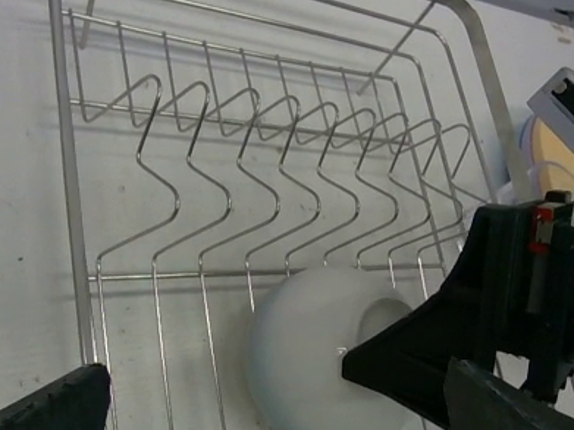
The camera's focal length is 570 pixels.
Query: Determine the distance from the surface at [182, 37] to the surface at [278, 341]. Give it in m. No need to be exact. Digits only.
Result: 0.24
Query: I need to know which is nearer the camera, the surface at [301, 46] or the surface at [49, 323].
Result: surface at [49, 323]
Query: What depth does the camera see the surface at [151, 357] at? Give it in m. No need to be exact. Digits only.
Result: 0.34
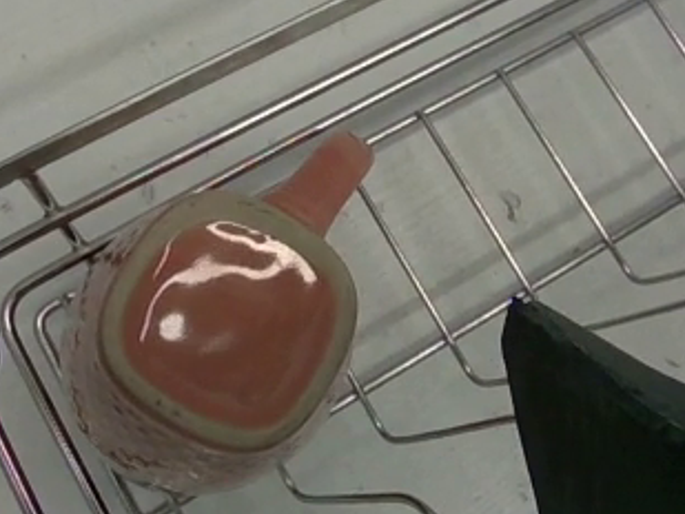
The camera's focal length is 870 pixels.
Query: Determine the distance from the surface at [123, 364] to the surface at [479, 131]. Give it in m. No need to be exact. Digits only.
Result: 0.18
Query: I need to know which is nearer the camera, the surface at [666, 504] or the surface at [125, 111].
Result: surface at [666, 504]
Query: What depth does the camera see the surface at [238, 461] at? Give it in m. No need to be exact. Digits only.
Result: 0.16
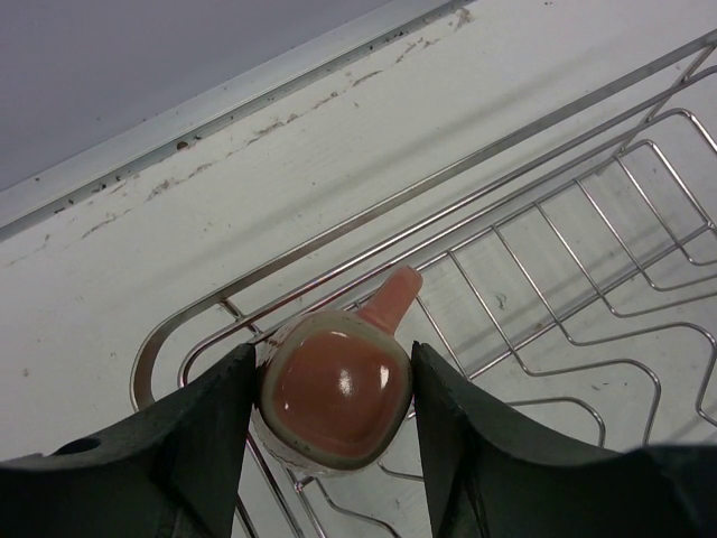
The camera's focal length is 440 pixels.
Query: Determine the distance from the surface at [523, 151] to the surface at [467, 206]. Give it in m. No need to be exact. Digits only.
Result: 0.05
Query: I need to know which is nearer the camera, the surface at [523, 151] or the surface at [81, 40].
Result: surface at [81, 40]
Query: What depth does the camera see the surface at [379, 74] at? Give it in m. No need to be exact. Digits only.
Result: 0.28
